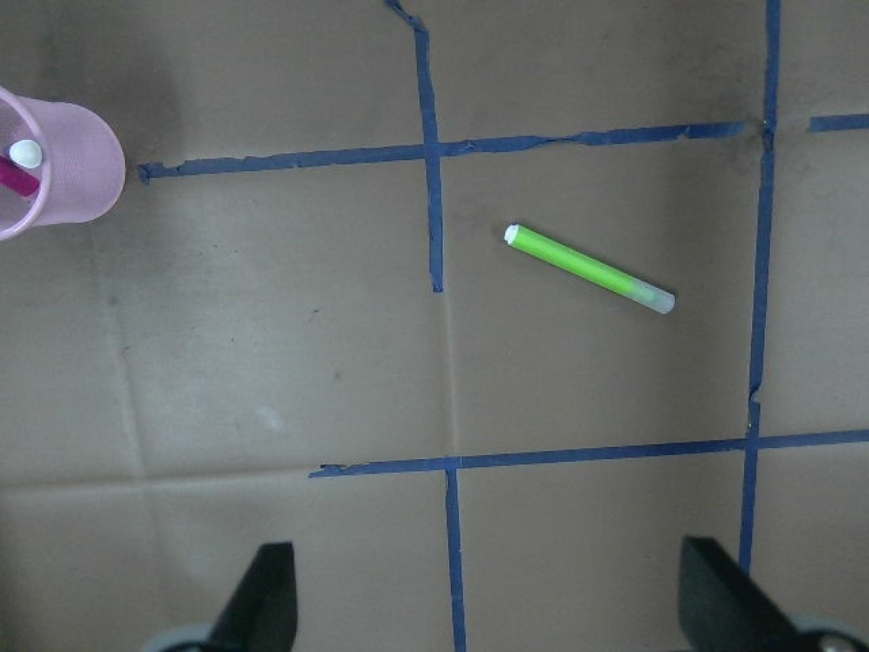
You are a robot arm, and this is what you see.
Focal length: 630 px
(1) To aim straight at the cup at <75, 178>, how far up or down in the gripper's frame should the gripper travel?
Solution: Up: 12.7 centimeters
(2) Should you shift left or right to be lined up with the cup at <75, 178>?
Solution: Left
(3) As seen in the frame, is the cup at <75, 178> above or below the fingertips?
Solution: Above
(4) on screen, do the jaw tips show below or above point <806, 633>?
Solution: Above
